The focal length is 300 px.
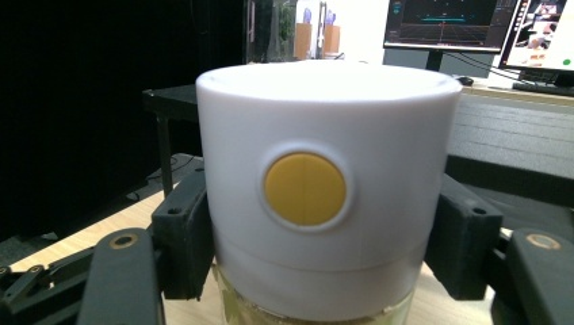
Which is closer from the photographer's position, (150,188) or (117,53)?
(117,53)

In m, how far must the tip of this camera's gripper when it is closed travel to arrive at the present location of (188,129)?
1.625

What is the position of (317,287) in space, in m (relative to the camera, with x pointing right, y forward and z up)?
(0.007, 0.065, -0.028)

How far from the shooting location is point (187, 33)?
1489mm

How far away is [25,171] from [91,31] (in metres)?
0.574

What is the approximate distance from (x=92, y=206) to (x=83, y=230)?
107.8 cm

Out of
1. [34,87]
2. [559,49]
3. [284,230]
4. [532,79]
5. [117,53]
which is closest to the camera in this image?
[284,230]

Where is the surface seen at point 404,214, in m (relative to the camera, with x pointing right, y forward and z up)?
(0.025, 0.061, -0.011)

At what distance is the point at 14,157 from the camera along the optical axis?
1.025 m

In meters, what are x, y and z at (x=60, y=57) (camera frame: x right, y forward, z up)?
(-0.821, 1.059, 0.378)

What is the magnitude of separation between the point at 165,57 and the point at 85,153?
1.881ft

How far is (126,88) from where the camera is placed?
4.262 feet

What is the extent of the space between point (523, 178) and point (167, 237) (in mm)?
169

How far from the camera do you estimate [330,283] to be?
6.4 cm

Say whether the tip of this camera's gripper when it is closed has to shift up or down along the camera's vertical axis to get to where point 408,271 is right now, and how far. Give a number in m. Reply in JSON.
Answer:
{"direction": "down", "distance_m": 0.020}

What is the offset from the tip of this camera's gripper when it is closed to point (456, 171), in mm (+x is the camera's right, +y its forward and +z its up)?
(86, 51, 1)

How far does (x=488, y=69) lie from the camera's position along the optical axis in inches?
62.74

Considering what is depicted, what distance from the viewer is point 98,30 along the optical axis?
3.733 ft

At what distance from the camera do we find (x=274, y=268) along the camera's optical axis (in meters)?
0.065

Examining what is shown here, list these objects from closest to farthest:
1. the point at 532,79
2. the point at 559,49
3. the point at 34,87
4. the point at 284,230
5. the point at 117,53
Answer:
the point at 284,230
the point at 34,87
the point at 117,53
the point at 559,49
the point at 532,79

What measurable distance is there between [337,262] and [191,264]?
0.116 ft

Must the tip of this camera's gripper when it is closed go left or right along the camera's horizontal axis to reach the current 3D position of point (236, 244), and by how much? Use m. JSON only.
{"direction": "left", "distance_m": 0.020}

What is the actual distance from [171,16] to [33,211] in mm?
1016

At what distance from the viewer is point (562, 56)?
4.354 ft

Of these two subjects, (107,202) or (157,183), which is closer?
(107,202)

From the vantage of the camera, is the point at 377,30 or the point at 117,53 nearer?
the point at 117,53

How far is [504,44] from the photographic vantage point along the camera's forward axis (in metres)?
1.422
